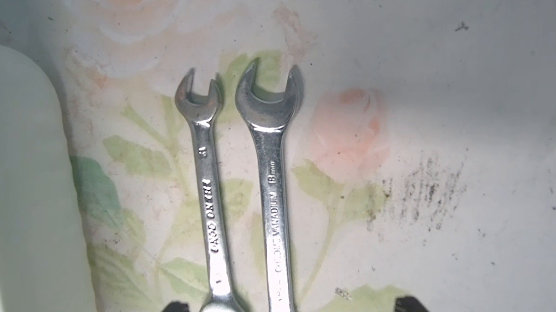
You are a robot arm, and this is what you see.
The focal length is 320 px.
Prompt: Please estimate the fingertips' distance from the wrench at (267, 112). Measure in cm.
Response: That's about 10 cm.

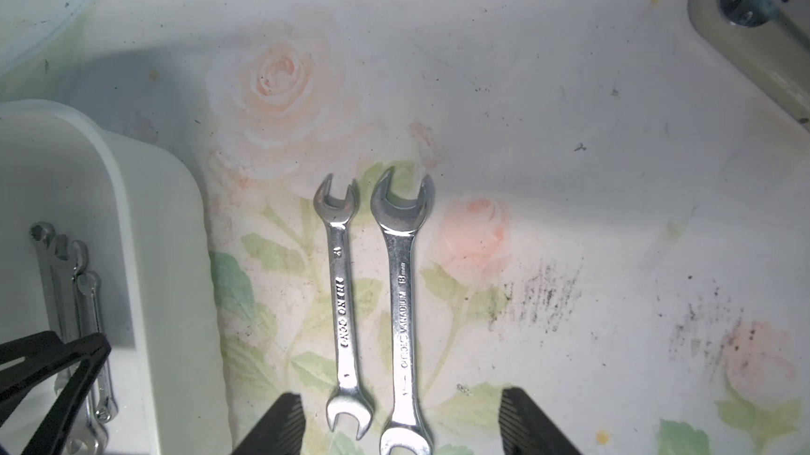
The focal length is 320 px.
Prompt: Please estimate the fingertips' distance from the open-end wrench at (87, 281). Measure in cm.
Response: That's about 25 cm.

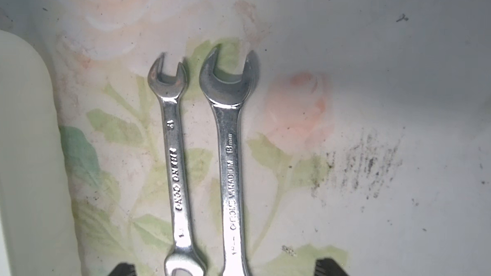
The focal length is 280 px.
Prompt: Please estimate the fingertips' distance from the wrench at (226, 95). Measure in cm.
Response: That's about 10 cm.

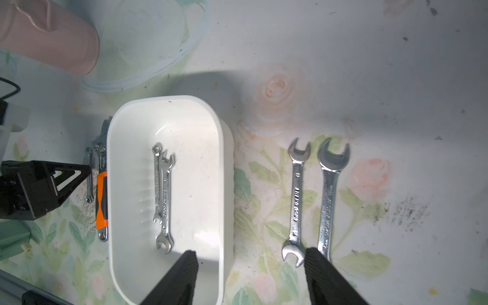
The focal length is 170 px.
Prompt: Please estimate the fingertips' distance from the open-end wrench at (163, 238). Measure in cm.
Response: That's about 24 cm.

